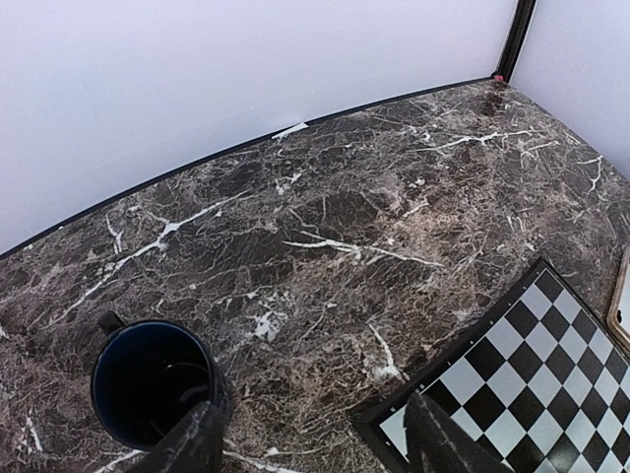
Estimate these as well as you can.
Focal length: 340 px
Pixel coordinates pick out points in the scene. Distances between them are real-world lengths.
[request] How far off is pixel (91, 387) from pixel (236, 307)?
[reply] Pixel (91, 387) lies at a distance from pixel (236, 307) of about 15.6 cm.
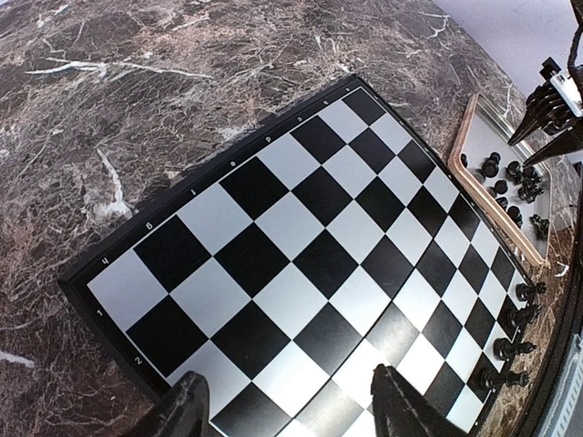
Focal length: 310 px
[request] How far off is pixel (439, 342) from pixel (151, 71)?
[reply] Pixel (439, 342) lies at a distance from pixel (151, 71) of about 29.8 cm.
